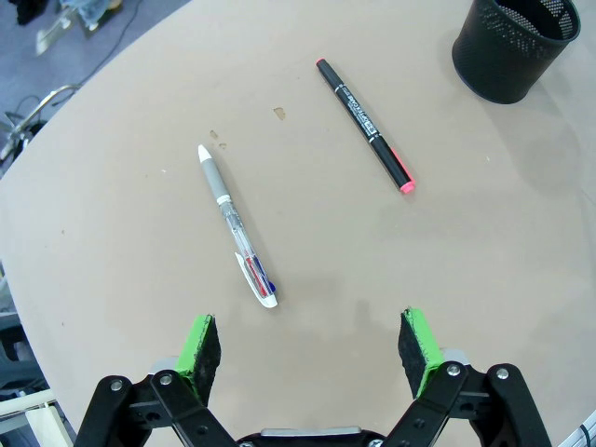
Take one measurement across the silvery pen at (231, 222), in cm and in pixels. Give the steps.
Physical span ≈ 13.7 cm
Endpoints: (198, 152), (272, 308)
Apparent span = √((272 − 198)² + (308 − 152)²) = 173 px
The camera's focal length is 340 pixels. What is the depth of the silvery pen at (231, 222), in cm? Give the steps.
Depth = focal length × physical span ÷ apparent span = 340 × 13.7 ÷ 173 = 26.9 cm
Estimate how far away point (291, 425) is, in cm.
23.5
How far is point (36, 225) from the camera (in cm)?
29.6
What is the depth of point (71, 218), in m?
0.288
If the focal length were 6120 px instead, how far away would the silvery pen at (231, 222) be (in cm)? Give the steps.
Depth = focal length × physical span ÷ apparent span = 6120 × 13.7 ÷ 173 = 484.6 cm
